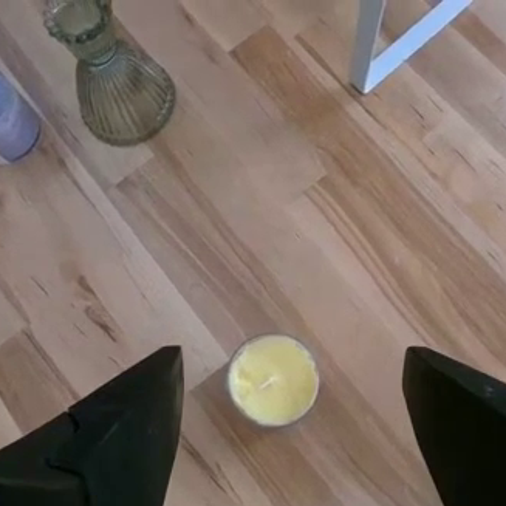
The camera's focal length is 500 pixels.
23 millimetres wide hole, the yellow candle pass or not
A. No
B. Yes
A. No
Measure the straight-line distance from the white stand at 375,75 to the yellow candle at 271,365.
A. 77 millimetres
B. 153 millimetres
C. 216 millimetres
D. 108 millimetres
C. 216 millimetres
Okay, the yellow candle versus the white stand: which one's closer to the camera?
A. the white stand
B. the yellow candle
B. the yellow candle
